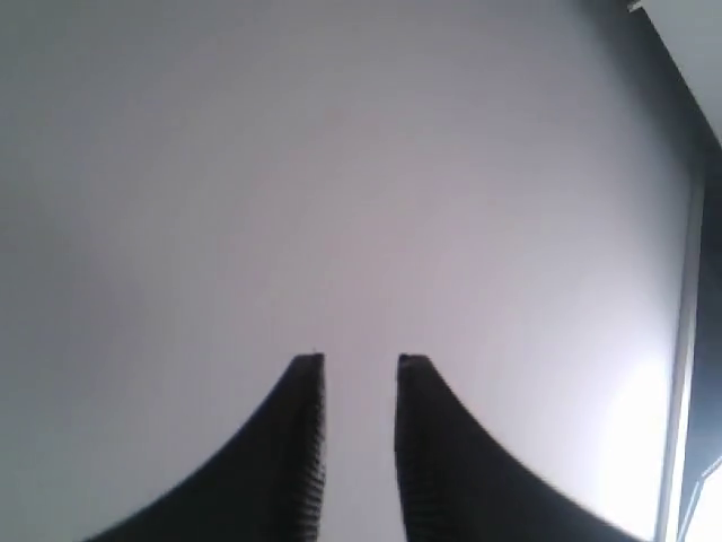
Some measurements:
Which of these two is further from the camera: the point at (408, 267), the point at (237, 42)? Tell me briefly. Looks like the point at (408, 267).
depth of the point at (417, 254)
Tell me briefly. 67 cm.
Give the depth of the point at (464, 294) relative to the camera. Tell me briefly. Depth: 71 cm.
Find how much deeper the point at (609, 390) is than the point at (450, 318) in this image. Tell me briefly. Around 18 cm, I think.
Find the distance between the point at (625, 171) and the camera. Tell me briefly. 96 cm from the camera.
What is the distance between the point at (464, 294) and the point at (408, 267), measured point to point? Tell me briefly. Somewhere around 10 cm.
